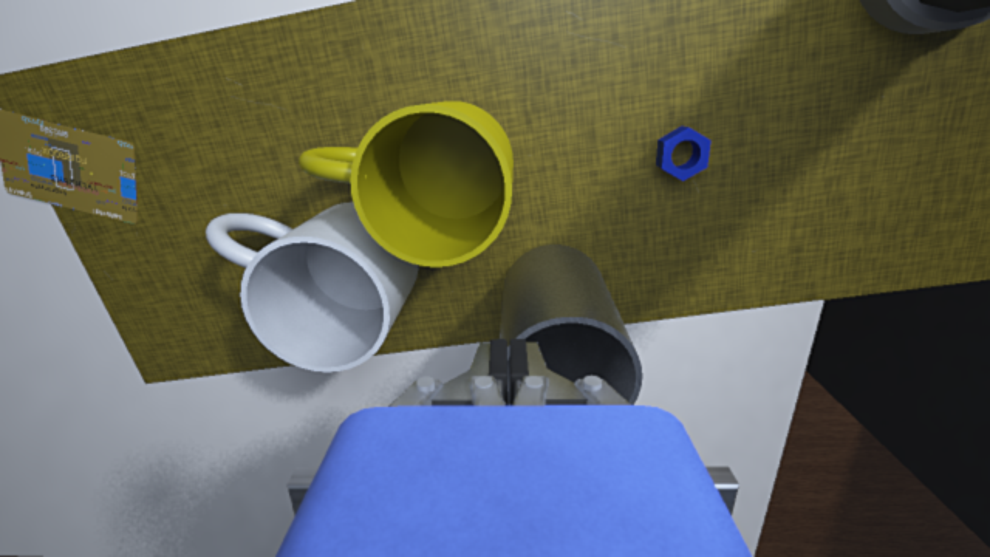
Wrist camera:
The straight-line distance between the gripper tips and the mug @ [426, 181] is 17cm.
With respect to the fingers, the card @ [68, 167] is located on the left.
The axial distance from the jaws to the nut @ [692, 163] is 15cm.
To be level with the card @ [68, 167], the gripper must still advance 17cm.
